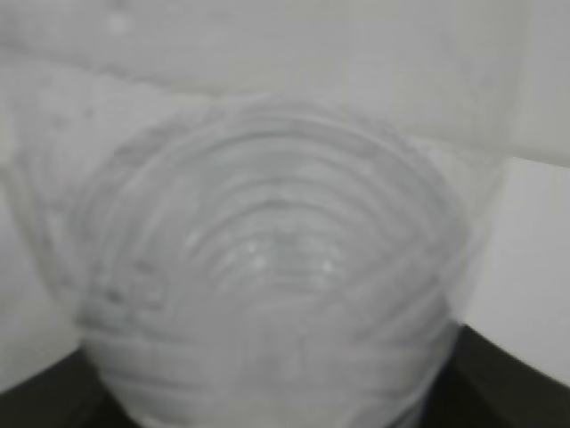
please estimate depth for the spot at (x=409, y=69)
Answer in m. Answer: 0.406
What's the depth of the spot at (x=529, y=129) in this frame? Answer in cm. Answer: 41.2
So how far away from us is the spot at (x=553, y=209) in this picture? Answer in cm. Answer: 35.8
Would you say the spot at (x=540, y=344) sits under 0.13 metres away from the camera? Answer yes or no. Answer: No
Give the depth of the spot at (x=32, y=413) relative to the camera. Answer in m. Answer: 0.061
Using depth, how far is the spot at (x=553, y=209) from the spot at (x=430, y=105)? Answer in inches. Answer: 5.4
